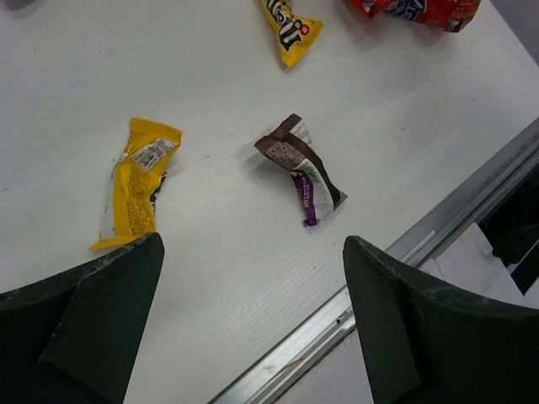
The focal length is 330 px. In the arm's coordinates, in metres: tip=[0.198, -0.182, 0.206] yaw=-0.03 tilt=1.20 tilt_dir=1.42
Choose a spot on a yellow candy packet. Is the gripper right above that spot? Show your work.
Yellow candy packet: at (139, 174)
Spot straight below the gripper: (199, 275)
Error right in the image ≈ -0.066 m
Error up in the image ≈ 0.089 m
Image right, in the arm's axes = (cos(yaw), sin(yaw)) = (cos(-0.03), sin(-0.03)) = (1.000, -0.030)
Image up, in the arm's axes = (-sin(yaw), cos(yaw)) = (0.030, 1.000)
Move = error right × image right + error up × image up = -0.066 × (1.000, -0.030) + 0.089 × (0.030, 1.000) = (-0.063, 0.091) m
Target = tip + move = (0.198, -0.182) + (-0.063, 0.091) = (0.135, -0.091) m
Distance to move = √((-0.063)² + 0.091²) = 0.111 m
Lined up (within 0.02 m)? 0.111 ≥ 0.02, so no
